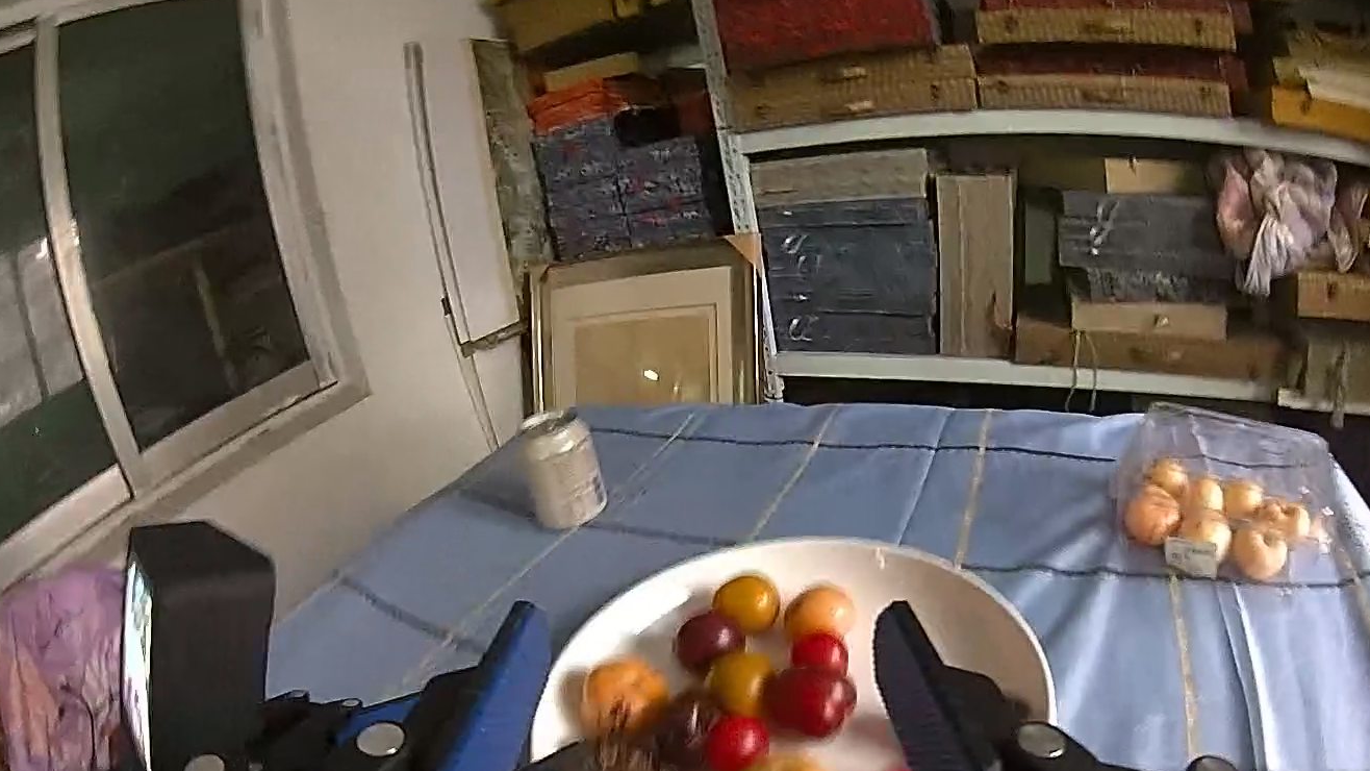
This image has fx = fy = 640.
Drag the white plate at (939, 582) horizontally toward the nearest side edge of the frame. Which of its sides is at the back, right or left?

left

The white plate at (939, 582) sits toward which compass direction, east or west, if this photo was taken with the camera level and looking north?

east

